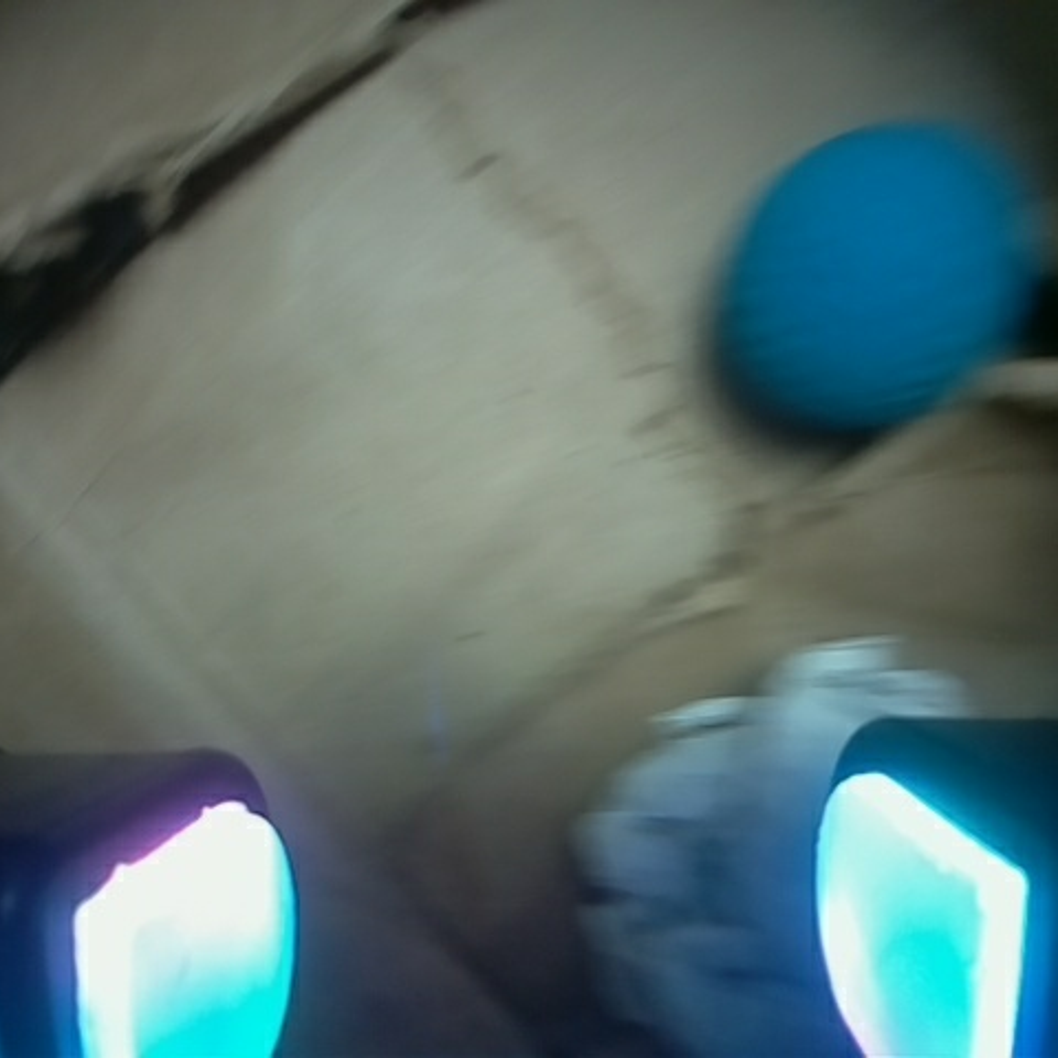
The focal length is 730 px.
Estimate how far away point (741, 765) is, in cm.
11.5
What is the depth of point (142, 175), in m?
0.11
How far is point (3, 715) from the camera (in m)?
0.12
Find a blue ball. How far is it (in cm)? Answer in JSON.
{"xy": [876, 274], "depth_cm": 8.8}
